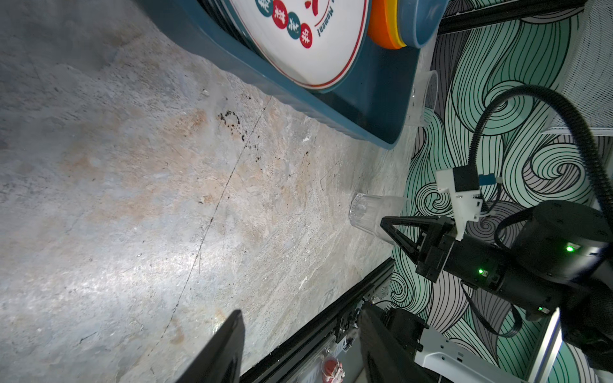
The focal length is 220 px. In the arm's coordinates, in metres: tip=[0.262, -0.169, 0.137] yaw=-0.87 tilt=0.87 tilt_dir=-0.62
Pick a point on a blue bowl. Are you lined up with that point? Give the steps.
Blue bowl: at (412, 18)
Spot straight below the gripper: (178, 232)
Gap right in the image ≈ 0.231 m
Gap up in the image ≈ 0.187 m
Image right, in the arm's axes = (cos(yaw), sin(yaw)) = (cos(-0.87), sin(-0.87)) = (0.645, -0.764)
Image up, in the arm's axes = (-sin(yaw), cos(yaw)) = (0.764, 0.645)
Move = gap right × image right + gap up × image up = 0.231 × (0.645, -0.764) + 0.187 × (0.764, 0.645) = (0.292, -0.056) m
Target = tip + move = (0.262, -0.169) + (0.292, -0.056) = (0.554, -0.225) m
Length of the move = √(0.292² + (-0.056)²) = 0.297 m
Lined up (within 0.02 m)? 0.297 ≥ 0.02, so no
